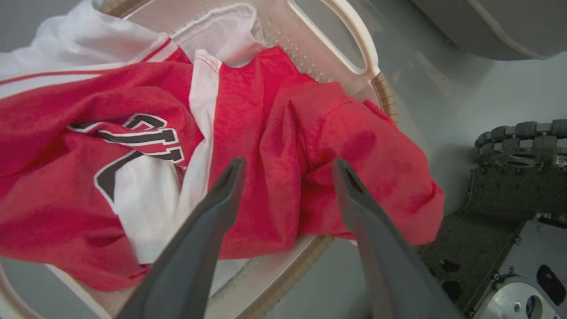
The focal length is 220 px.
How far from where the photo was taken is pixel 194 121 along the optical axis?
186 mm

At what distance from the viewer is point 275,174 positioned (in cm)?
15.8

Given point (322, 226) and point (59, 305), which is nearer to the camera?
point (322, 226)

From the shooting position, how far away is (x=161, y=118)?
16.6 cm

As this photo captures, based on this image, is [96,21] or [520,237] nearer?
[96,21]

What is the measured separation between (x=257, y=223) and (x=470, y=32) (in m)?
0.391

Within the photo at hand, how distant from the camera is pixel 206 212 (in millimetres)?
74

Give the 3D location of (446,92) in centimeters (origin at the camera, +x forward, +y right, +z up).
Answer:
(38.4, 29.9, 10.9)

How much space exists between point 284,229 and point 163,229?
9.6 centimetres

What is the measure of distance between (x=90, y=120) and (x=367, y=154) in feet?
0.617

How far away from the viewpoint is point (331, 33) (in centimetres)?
35.4

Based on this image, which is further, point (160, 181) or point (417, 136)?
point (417, 136)

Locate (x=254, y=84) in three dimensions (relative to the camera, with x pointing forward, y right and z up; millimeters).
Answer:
(216, -28, 68)

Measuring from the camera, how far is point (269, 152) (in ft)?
0.536

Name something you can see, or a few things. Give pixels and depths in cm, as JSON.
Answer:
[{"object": "red jersey", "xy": [146, 100], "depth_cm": 15.8}]

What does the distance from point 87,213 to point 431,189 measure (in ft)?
0.734

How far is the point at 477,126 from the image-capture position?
38.6 centimetres

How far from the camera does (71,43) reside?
14.1cm
